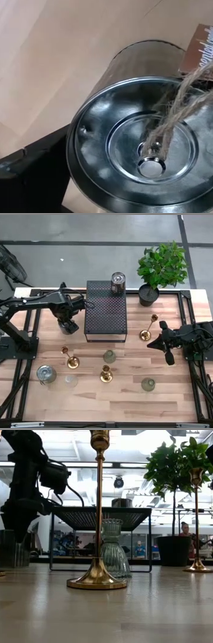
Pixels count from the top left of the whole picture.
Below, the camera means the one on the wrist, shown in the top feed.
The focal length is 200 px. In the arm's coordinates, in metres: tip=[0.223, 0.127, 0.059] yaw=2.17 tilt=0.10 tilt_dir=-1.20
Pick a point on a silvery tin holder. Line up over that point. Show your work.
Silvery tin holder: at (155, 151)
Going straight down, the gripper lands at: (149, 138)
Error right in the picture ≈ 0.004 m
Error up in the picture ≈ 0.007 m, ignoring height (the point only appears below the landing spot because of the viewpoint)
Picture right, in the arm's axes = (cos(yaw), sin(yaw)) = (cos(2.17), sin(2.17)) = (-0.564, 0.826)
Picture up, in the arm's axes = (-sin(yaw), cos(yaw)) = (-0.826, -0.564)
Move = error right × picture right + error up × picture up = 0.004 × (-0.564, 0.826) + 0.007 × (-0.826, -0.564) = (-0.008, -0.001) m
New position = tip + move = (0.223, 0.127) + (-0.008, -0.001) = (0.215, 0.126) m
Length of the move = √((-0.008)² + (-0.001)²) = 0.008 m
Lined up before the move (within 0.02 m)? 0.008 < 0.02, so yes
